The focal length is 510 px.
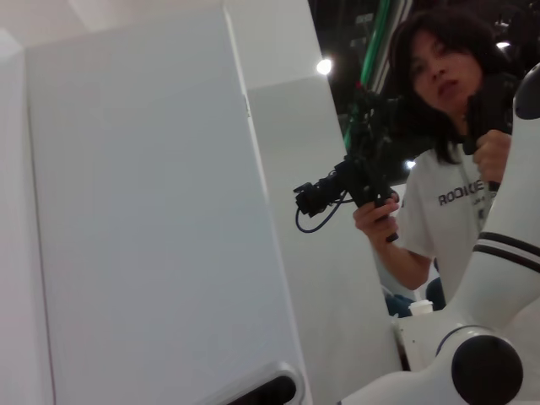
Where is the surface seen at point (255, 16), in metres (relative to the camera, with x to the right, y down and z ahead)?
(-0.043, -0.879, 2.401)

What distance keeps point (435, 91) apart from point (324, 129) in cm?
107.9

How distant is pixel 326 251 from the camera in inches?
78.84

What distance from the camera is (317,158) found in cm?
214.5

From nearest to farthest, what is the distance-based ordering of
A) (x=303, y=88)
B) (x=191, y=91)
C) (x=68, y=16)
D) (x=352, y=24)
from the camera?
(x=191, y=91)
(x=68, y=16)
(x=303, y=88)
(x=352, y=24)

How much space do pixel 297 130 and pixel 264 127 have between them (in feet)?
0.466

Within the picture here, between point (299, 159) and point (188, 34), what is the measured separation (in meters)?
1.221

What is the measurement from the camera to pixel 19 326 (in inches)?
29.39

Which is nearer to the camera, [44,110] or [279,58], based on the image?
[44,110]

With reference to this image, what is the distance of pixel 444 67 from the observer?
3.596 ft

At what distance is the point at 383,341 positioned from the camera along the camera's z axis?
1882 millimetres

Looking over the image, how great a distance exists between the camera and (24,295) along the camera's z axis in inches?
30.77

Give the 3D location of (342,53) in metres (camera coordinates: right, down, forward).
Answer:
(0.912, -1.770, 6.011)

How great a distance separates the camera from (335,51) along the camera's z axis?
19.707ft

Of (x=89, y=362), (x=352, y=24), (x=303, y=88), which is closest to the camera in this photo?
(x=89, y=362)

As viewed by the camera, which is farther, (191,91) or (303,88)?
(303,88)

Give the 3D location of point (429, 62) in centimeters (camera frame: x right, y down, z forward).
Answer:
(35.5, -30.7, 111.3)

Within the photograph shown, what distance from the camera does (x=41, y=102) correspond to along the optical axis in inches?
36.86

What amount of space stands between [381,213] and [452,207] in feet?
0.865

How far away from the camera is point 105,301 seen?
83.0 cm

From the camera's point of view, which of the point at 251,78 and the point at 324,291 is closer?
the point at 324,291

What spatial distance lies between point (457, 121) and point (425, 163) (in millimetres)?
114

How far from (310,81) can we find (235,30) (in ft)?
1.435
